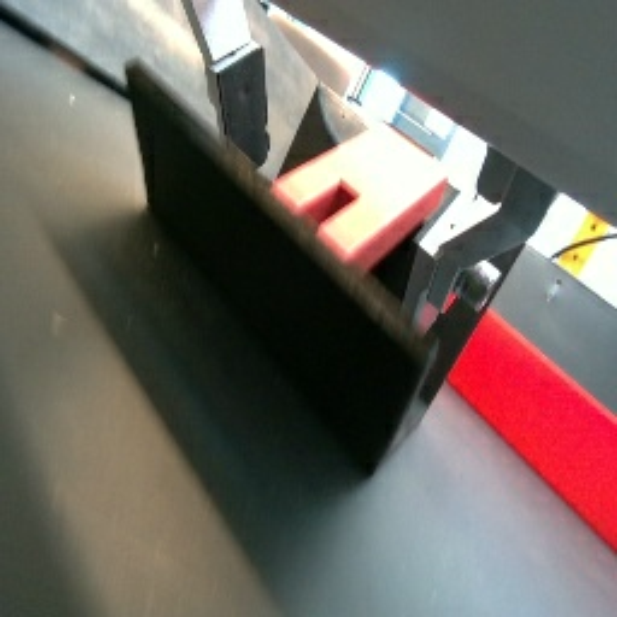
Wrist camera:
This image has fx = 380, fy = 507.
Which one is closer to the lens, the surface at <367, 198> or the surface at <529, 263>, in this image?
It's the surface at <367, 198>.

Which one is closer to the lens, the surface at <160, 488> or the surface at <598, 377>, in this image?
It's the surface at <160, 488>.

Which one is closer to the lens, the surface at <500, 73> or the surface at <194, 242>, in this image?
It's the surface at <500, 73>.

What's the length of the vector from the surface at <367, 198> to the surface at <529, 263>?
That's roughly 493 mm.

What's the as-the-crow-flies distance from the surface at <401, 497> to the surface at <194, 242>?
Somewhere around 93 mm.

